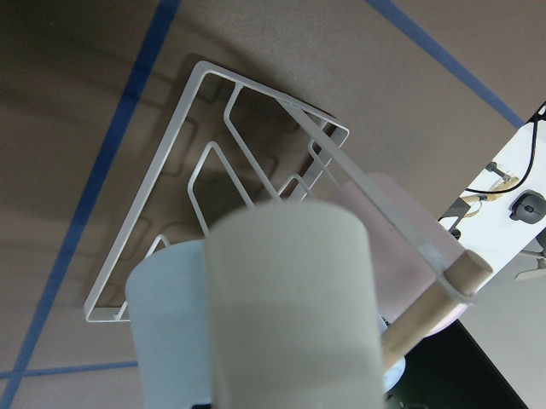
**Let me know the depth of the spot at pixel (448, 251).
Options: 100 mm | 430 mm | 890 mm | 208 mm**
208 mm

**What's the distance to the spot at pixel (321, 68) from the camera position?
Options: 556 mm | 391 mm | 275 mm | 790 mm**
275 mm

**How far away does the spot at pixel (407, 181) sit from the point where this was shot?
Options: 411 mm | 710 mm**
411 mm

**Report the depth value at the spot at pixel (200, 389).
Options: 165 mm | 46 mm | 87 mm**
165 mm

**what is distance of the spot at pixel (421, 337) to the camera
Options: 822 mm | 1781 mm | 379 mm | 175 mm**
175 mm

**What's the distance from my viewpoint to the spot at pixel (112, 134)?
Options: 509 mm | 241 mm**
241 mm

